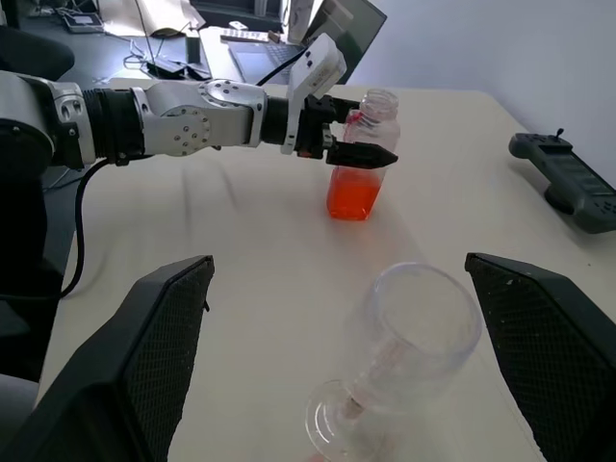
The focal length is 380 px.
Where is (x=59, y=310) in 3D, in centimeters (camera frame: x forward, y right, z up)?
(33.1, -21.7, -7.0)

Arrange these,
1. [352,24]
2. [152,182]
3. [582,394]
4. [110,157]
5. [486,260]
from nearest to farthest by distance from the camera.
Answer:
[582,394]
[486,260]
[110,157]
[152,182]
[352,24]

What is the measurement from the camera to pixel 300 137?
1.330 feet

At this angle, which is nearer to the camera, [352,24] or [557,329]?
[557,329]

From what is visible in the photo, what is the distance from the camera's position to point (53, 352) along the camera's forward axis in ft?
1.005

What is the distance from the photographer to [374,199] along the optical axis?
47.5 centimetres

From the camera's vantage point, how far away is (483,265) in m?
0.096

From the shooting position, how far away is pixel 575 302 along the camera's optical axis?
0.069 metres

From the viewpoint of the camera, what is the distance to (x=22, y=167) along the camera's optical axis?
28.6cm

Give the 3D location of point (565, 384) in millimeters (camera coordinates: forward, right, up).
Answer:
(66, 46, -27)

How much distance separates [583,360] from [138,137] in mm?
363

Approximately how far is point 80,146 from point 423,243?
1.260 feet

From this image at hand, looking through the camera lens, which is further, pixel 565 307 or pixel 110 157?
pixel 110 157

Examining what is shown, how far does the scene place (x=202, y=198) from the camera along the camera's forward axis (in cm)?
46.4

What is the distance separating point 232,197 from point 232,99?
135mm

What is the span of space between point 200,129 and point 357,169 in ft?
0.577

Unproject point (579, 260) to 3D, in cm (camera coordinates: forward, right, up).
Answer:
(50.2, 36.7, -3.9)

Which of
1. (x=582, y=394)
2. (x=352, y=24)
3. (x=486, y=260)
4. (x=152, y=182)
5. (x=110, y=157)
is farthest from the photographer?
(x=352, y=24)

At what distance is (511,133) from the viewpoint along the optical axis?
28.83 inches

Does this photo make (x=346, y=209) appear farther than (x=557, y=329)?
Yes

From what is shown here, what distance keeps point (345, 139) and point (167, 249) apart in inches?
8.88

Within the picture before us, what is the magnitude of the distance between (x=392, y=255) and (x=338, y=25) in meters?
0.881

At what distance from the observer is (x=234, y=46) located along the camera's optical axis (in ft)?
3.703
